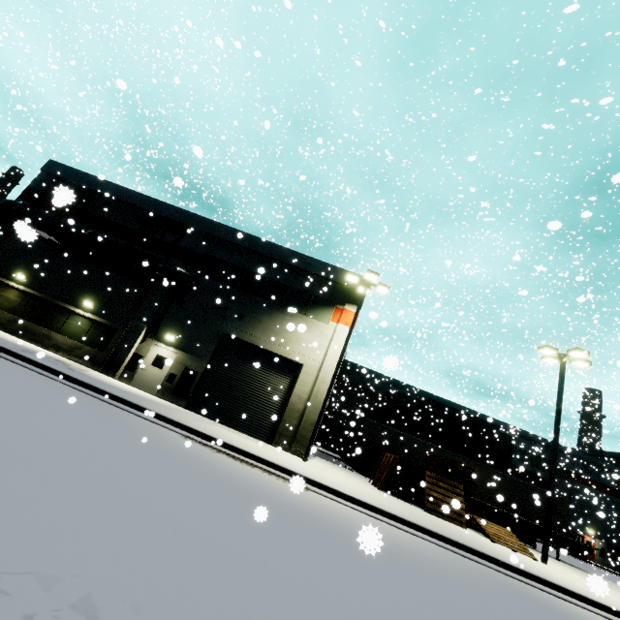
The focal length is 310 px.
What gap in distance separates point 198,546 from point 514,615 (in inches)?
247

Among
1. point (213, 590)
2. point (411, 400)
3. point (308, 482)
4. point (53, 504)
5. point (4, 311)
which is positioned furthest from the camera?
point (411, 400)

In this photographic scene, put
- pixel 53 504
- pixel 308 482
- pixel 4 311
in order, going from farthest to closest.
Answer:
pixel 4 311
pixel 308 482
pixel 53 504

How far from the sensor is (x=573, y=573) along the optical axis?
47.2 ft

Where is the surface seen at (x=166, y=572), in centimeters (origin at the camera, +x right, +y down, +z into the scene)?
(-131, 238, 281)

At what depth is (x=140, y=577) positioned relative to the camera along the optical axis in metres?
2.61

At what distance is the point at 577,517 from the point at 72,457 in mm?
50702

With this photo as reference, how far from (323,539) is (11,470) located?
471 cm

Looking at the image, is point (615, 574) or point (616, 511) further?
point (616, 511)

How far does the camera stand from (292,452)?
1580 cm

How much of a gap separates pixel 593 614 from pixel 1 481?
14.1 m

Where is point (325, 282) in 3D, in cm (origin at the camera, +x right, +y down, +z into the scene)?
(100, -173, 1938)

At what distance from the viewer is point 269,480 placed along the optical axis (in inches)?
339

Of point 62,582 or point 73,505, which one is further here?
point 73,505

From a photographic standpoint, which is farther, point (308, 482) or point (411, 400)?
point (411, 400)

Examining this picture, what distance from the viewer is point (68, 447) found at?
4871mm

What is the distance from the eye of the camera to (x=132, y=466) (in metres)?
5.19

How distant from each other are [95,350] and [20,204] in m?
10.3

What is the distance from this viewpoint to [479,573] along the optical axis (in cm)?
794

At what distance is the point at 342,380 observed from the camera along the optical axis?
129 feet

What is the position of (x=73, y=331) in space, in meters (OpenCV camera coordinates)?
(-13.39, 1.23, 17.53)

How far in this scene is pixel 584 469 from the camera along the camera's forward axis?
37.3 m

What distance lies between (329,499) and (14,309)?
2023 cm
